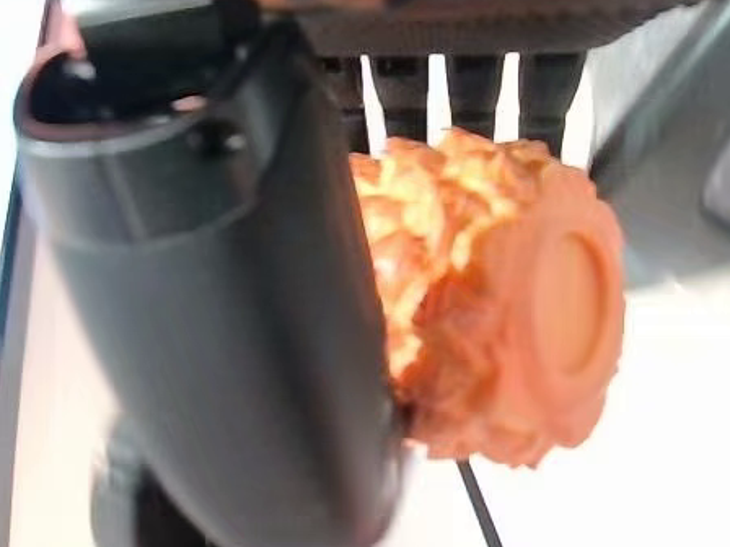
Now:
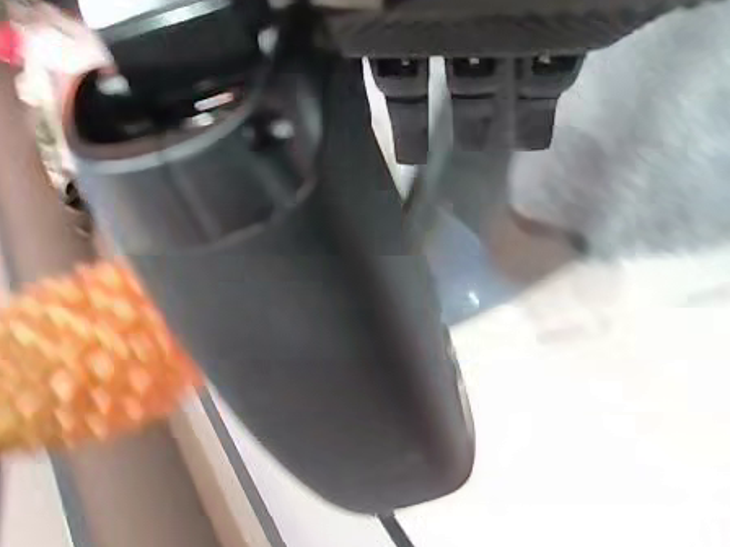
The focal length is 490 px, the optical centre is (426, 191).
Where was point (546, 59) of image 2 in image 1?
on the gripper
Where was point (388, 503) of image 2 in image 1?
on the gripper
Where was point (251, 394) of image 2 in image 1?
on the gripper
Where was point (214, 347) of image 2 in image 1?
on the gripper
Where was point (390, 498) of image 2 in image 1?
on the gripper
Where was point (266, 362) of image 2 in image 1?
on the gripper
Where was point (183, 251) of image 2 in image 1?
on the gripper
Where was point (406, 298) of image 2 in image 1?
on the gripper
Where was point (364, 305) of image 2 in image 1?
on the gripper
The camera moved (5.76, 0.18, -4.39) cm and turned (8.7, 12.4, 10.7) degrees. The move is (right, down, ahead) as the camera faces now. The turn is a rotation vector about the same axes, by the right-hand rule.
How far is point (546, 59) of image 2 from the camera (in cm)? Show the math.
Same point in image 1: it moves with the camera, so can't triangulate
Depth by eye ~ 12.1 cm
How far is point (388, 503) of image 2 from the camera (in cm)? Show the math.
Same point in image 1: it moves with the camera, so can't triangulate
Depth by eye ~ 9.3 cm
